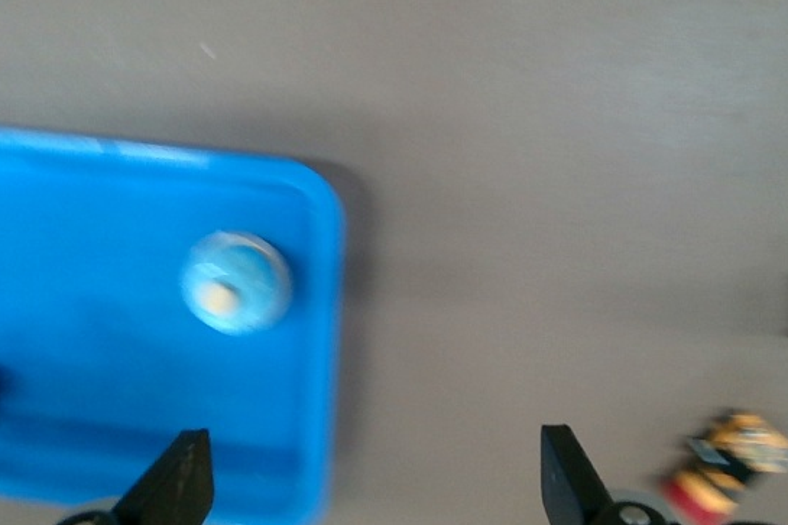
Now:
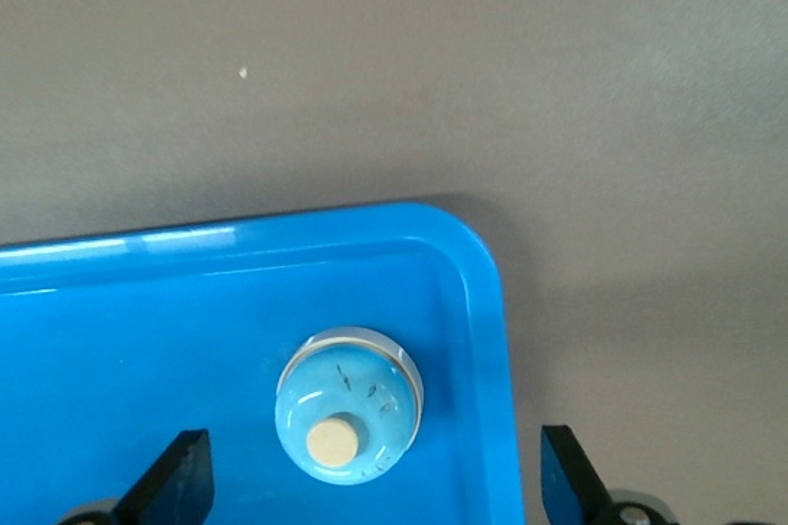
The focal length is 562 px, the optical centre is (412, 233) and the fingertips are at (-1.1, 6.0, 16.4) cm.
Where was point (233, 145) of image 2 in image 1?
[191, 95]
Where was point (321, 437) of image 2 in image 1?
[214, 296]
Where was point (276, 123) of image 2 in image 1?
[223, 88]
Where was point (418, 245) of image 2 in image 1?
[296, 190]
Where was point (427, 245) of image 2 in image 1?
[300, 191]
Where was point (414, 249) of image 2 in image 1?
[296, 193]
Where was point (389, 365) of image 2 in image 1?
[270, 265]
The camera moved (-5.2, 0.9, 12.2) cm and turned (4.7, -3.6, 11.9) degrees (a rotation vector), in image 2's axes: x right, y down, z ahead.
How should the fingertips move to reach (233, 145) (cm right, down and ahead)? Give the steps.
In image 1: (191, 95)
Lens distortion: small
With the camera's turn undone = (191, 95) rotated by (-4.7, 3.6, -11.9) degrees = (215, 188)
Disparity in y = 188 - 145 = 43 px
Pixels from centre = 188 - 233 = -45 px
Depth = (focal length · move down - pixels from centre · move ahead) / disparity = (562 · 0.9 - (-45) · 12.2) / 43 = (505.8 - (-549)) / 43 = 1054.8 / 43 = 24.5 cm
Right of the camera = (x - centre x) · depth / focal length = (233 - 412) · 24.5 / 562 = -7.8 cm
Down from the camera = (y - centre y) · depth / focal length = (145 - 233) · 24.5 / 562 = -3.8 cm
From the fingertips = (right, down, depth) - fingertips = (-7.8, -3.8, 24.5) - (-1.1, 6.0, 16.4) = (-6.7, -9.8, 8.1) cm
Would closing now pinch that exact spot? no
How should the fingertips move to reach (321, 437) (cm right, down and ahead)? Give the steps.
In image 1: (214, 296)
Lens distortion: small
With the camera's turn undone = (214, 296) rotated by (-4.7, 3.6, -11.9) degrees = (272, 377)
Disparity in y = 377 - 437 = -60 px
Pixels from centre = 377 - 233 = 144 px
Depth = (focal length · move down - pixels from centre · move ahead) / disparity = (562 · 0.9 - 144 · 12.2) / (-60) = (505.8 - 1756.8) / (-60) = -1251 / (-60) = 20.9 cm
Right of the camera = (x - centre x) · depth / focal length = (321 - 412) · 20.9 / 562 = -3.4 cm
Down from the camera = (y - centre y) · depth / focal length = (437 - 233) · 20.9 / 562 = 7.6 cm
From the fingertips = (right, down, depth) - fingertips = (-3.4, 7.6, 20.9) - (-1.1, 6.0, 16.4) = (-2.3, 1.6, 4.5) cm
Would closing now pinch that exact spot? no
